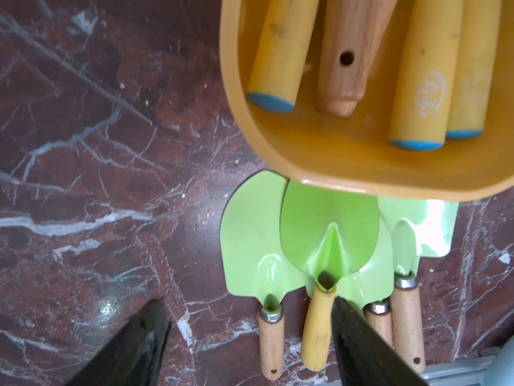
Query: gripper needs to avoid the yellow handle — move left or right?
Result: left
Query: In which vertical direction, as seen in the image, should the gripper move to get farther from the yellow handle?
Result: up
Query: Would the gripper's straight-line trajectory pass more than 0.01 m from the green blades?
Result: yes
